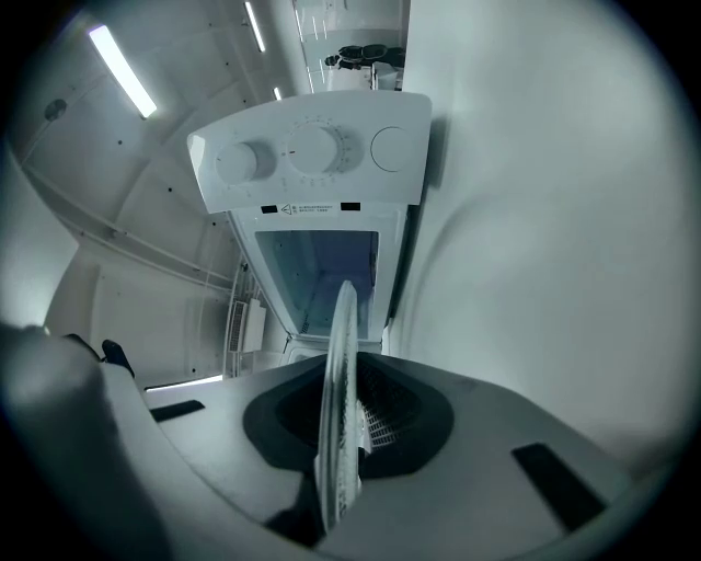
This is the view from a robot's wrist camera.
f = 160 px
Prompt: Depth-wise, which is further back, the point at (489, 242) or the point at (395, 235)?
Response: the point at (395, 235)

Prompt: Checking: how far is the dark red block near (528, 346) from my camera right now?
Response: No dark red block in view, so I can't say.

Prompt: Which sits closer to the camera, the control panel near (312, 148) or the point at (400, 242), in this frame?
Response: the control panel near (312, 148)

